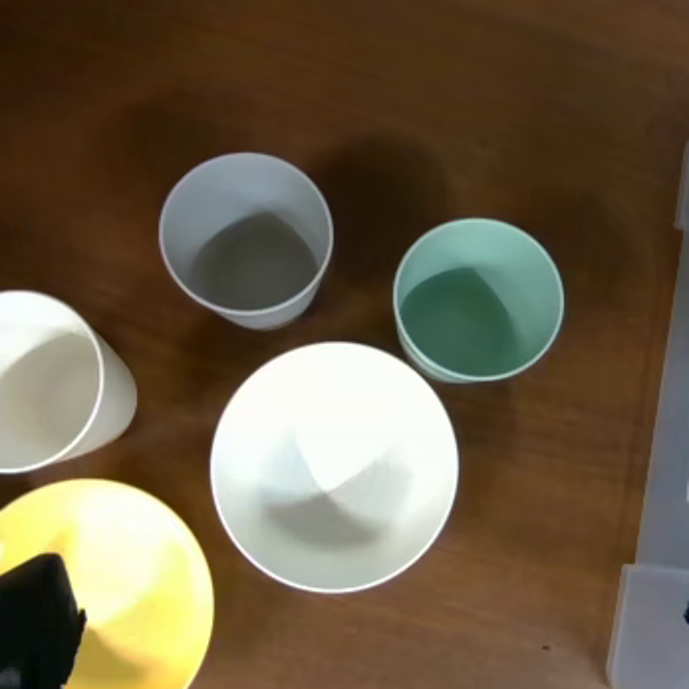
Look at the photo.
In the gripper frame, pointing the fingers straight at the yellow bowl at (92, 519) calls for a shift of 6.2 inches left and 5.9 inches down.
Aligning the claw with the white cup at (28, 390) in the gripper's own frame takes 7.6 inches left and 3.7 inches down.
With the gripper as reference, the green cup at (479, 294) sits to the right.
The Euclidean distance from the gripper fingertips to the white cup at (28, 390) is 12.4 inches.
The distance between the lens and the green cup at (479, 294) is 14.5 inches.
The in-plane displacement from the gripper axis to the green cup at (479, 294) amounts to 2.0 inches right and 2.3 inches down.
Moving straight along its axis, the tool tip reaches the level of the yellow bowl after 7.6 inches.
